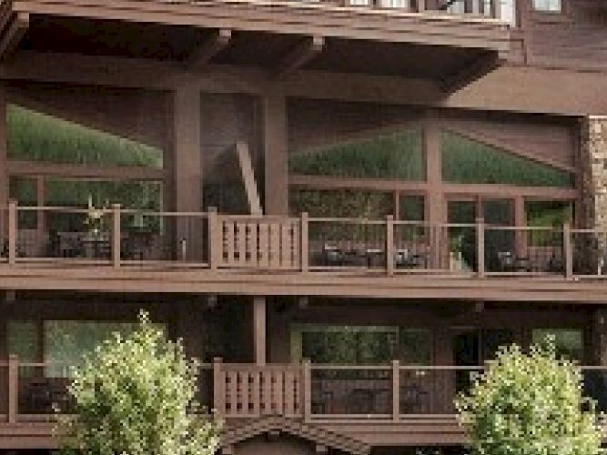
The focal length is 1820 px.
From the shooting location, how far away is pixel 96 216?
26490 mm

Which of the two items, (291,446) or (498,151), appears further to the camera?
(498,151)

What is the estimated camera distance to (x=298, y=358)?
28.7 meters

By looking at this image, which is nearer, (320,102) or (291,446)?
(291,446)

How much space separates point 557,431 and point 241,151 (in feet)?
22.4

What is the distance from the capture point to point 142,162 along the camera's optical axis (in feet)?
93.1

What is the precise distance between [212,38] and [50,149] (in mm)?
3164

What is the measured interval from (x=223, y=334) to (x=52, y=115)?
4.31 metres

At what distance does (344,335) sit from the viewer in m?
29.0

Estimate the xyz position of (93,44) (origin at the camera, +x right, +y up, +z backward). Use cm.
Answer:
(-318, 277, -2731)

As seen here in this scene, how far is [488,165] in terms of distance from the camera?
101ft

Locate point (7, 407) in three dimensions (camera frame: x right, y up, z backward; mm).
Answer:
(-4119, -2505, -25120)

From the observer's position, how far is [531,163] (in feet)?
102

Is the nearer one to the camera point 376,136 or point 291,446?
point 291,446

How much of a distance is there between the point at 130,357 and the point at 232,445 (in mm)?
2682

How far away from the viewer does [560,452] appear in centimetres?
2397

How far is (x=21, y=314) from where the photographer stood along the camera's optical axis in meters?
27.2

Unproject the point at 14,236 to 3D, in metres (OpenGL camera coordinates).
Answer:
(-3.97, -0.12, -24.75)

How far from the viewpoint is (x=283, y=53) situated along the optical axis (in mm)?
28099

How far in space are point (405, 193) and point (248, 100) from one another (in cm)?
306

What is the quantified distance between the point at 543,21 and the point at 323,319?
21.9 ft
